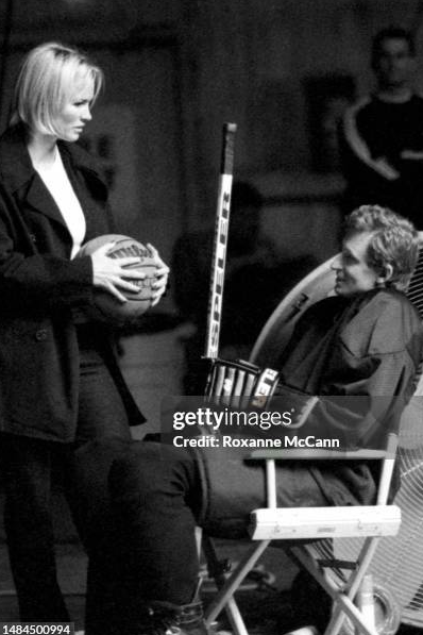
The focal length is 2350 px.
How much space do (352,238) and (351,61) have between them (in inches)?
84.8

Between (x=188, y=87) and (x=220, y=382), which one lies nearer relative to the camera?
(x=220, y=382)

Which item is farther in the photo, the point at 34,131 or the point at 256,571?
the point at 256,571

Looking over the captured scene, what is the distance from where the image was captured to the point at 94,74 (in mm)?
6840

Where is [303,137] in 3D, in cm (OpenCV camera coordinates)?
(36, -70, 909)

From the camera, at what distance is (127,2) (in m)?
8.91

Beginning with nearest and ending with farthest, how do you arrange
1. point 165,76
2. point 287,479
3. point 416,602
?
point 287,479 < point 416,602 < point 165,76

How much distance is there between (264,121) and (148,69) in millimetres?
493

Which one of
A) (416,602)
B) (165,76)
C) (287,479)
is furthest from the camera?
(165,76)

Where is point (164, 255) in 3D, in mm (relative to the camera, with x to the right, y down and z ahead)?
(-183, -238, 9086)

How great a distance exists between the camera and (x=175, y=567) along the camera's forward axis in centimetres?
592

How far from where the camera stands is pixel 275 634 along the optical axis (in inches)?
308

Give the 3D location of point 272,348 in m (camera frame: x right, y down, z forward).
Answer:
(0.20, 0.10, 7.87)

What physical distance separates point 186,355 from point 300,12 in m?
1.40

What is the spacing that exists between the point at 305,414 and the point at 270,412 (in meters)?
0.17

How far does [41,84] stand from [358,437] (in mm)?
1354

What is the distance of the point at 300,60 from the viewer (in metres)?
9.03

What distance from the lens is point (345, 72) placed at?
29.7 ft

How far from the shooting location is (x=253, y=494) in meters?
6.25

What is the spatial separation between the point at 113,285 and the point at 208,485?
0.80m

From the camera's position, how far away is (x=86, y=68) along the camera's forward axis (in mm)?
6766

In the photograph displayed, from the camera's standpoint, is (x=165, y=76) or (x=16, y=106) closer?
(x=16, y=106)

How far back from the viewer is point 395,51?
9.09 m
